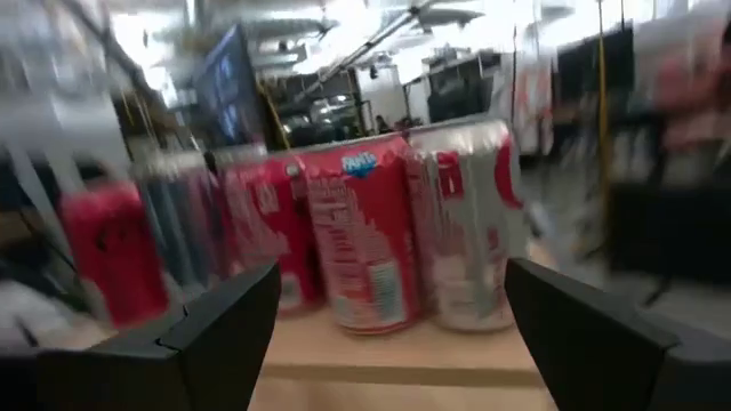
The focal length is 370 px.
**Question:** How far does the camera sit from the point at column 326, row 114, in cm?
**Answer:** 532.9 cm

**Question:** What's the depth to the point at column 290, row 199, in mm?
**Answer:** 271 mm

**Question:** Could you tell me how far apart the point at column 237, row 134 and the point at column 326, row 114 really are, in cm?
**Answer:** 416.8 cm

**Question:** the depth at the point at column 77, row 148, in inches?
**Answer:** 167.2 in

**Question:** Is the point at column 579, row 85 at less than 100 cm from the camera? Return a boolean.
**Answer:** false

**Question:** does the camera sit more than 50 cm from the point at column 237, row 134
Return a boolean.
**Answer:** true

